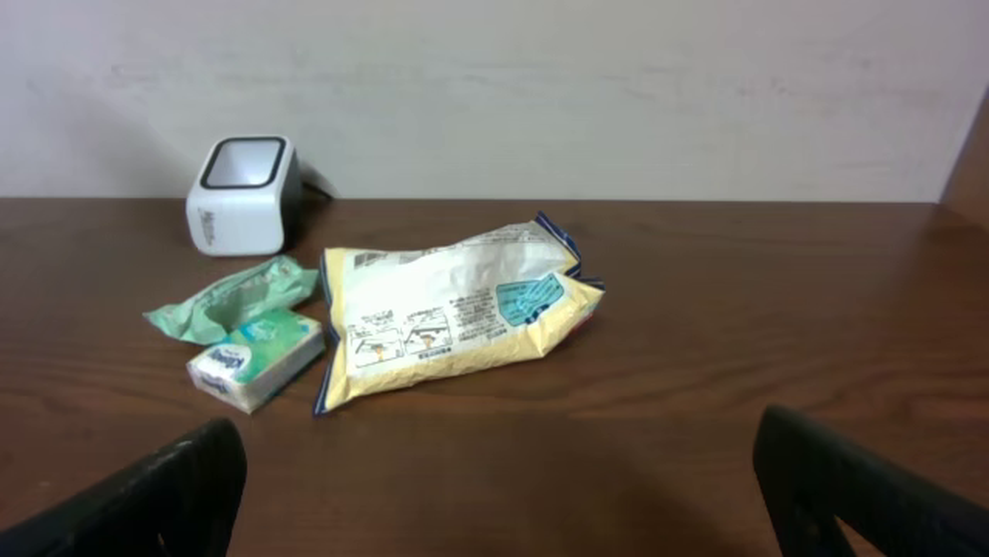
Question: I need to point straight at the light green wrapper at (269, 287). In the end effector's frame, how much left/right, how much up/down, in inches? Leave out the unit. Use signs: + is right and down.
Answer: [-6.9, 3.9]

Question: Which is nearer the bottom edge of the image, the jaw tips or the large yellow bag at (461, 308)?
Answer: the jaw tips

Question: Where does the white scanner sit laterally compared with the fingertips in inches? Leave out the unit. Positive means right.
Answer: -9.1

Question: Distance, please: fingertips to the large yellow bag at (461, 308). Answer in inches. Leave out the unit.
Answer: 9.4

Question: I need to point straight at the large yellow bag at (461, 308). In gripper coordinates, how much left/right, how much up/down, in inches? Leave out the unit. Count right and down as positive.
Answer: [-0.8, 3.4]

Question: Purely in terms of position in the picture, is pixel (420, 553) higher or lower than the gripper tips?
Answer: lower

